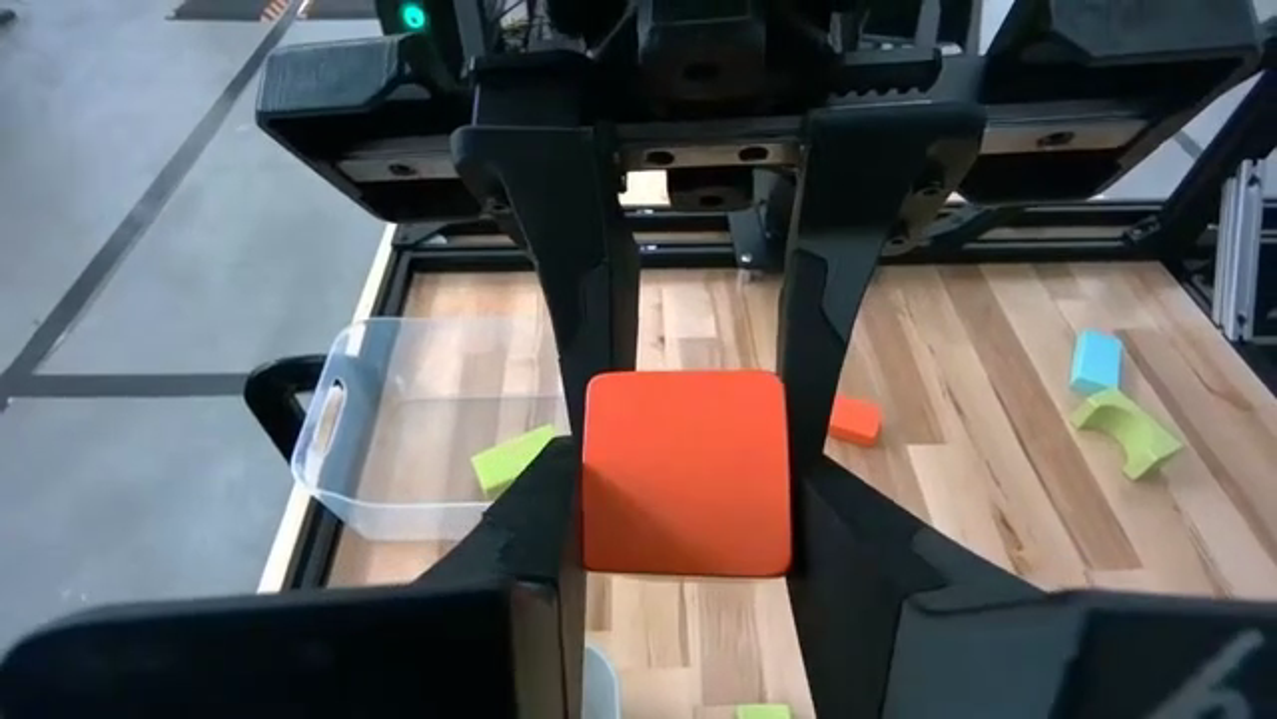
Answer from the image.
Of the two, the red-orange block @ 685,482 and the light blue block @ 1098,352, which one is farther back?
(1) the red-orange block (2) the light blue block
(2)
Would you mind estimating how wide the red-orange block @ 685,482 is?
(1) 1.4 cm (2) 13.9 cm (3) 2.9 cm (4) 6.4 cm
(3)
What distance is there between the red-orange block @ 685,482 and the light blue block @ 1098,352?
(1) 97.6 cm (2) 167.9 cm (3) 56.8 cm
(3)
